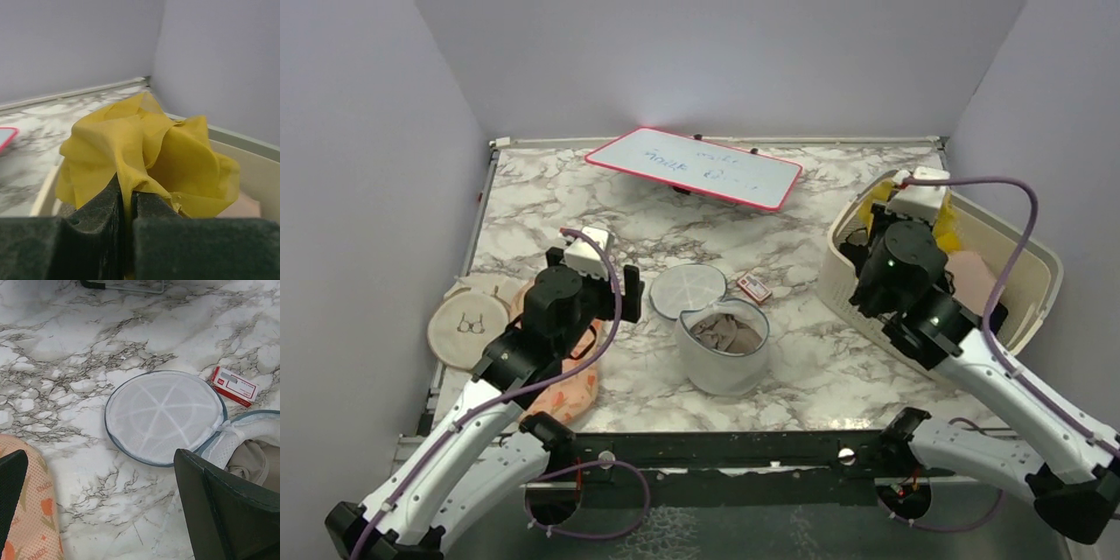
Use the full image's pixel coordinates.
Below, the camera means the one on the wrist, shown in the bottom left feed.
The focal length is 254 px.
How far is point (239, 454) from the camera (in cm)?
30.9
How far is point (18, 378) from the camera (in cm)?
39.5
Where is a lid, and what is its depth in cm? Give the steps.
Location: (164, 415)
Edge pixels: (121, 451), (200, 379)
Apparent size = √((200 - 121)² + (451 - 379)²) = 107 px
Actual size ≈ 15.5 cm
Distance from the camera = focal length × actual size / apparent size = 254 × 15.5 / 107 = 36.8 cm
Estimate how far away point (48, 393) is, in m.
0.389
